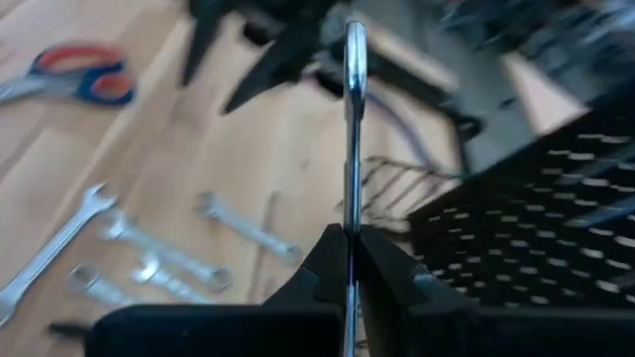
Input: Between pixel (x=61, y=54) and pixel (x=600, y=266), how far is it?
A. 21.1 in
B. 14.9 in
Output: A.
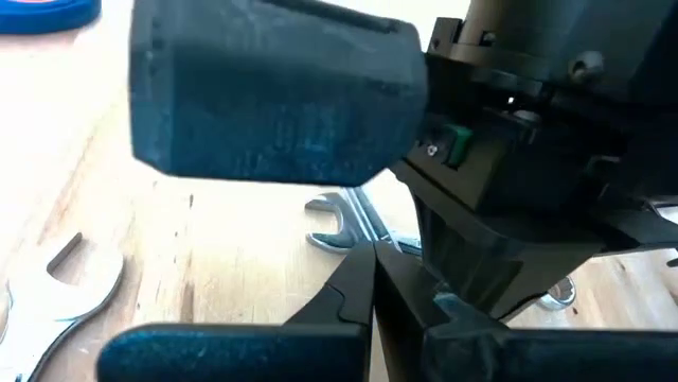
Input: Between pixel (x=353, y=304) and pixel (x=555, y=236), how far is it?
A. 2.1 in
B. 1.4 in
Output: A.
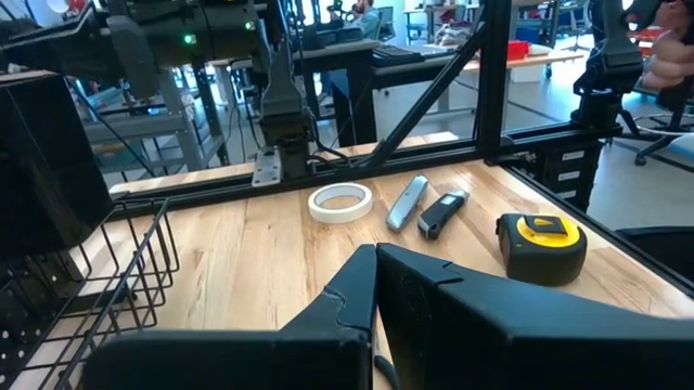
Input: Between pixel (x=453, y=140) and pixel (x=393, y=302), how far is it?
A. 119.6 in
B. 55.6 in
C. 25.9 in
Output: C.
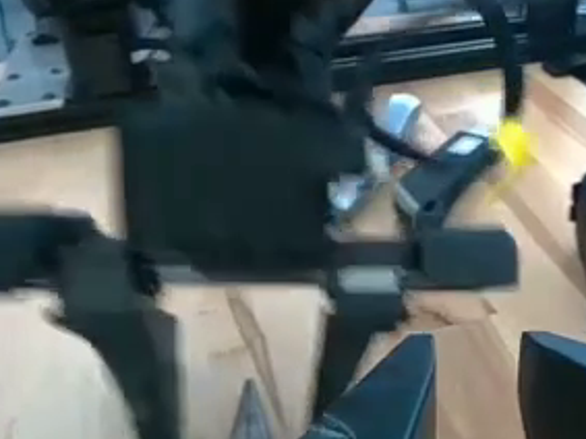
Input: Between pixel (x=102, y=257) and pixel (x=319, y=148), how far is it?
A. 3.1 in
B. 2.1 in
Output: A.
